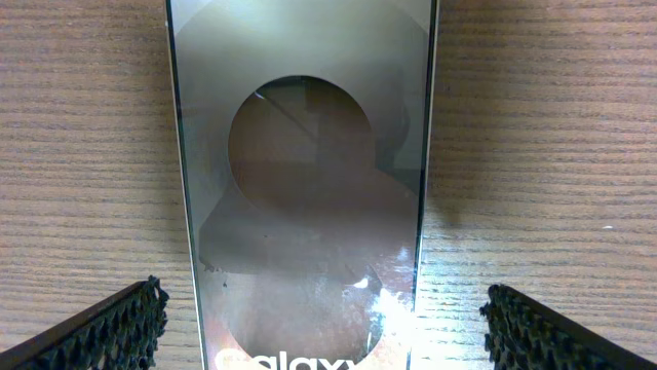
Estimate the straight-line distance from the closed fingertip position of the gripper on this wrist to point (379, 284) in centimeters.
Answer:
3.0

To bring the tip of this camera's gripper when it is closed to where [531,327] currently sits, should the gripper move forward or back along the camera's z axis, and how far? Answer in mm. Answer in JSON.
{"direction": "back", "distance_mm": 19}

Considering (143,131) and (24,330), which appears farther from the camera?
(24,330)

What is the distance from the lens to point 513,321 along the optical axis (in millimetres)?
83

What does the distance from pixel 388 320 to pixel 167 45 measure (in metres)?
0.12

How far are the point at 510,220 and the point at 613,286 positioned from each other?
49 millimetres

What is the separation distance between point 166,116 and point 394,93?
0.248 ft

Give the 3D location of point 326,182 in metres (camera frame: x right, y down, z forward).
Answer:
(-0.001, -0.001, 0.111)

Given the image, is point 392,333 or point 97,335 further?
point 392,333

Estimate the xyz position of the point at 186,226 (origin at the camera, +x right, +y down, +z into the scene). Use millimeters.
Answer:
(-52, 15, 120)

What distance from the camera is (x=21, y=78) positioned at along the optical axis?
0.357ft

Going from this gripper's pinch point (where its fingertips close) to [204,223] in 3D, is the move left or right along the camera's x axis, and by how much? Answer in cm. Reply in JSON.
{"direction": "left", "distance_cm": 4.3}

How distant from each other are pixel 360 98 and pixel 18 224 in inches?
5.20

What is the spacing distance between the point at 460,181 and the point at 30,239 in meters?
0.16

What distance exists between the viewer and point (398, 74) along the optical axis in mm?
105

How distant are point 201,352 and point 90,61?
0.11 meters

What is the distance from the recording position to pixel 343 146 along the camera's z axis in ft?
0.36

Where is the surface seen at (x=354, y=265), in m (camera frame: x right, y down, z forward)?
(0.008, 0.028, 0.117)

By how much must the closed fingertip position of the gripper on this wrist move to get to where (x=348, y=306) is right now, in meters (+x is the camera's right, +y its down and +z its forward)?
(0.007, 0.010, 0.024)

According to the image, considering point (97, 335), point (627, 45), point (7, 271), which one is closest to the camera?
point (97, 335)

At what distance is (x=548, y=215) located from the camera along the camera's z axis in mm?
116

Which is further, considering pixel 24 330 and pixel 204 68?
pixel 24 330

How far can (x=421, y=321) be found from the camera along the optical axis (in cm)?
12.7

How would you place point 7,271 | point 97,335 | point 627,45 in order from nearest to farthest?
point 97,335
point 627,45
point 7,271

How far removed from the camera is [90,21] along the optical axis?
0.342 feet

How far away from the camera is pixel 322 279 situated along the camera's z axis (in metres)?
0.12

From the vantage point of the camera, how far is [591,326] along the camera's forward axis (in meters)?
0.13
